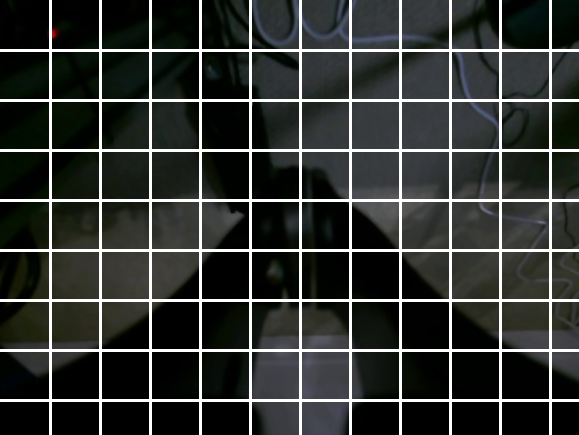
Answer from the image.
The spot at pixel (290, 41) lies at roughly 522 millimeters from the camera.
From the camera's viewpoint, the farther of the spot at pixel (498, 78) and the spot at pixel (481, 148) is the spot at pixel (481, 148).
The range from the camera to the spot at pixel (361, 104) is 586 millimeters.
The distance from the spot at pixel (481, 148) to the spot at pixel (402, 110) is 190 millimeters.
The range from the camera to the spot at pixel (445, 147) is 634 millimeters.
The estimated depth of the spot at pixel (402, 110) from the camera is 592 millimeters.
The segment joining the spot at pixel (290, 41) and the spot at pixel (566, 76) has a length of 483 millimeters.
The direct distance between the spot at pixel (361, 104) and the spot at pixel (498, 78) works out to 239 millimeters.
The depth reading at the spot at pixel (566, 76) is 547 millimeters.
